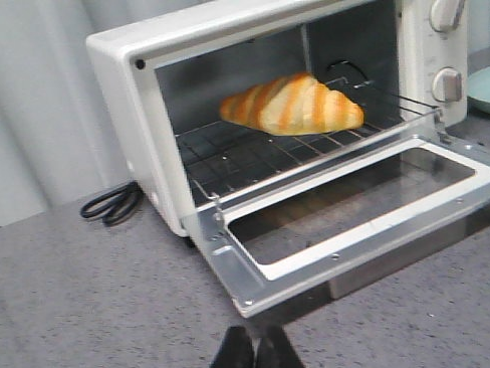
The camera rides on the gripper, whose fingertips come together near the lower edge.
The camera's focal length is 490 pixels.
lateral move to align with the bread seen at (293,105):
Right 4 cm.
the bread seen at (293,105) height off gripper centerline, wrist view:
Up 1 cm.
camera depth of the bread seen at (293,105):
48 cm.
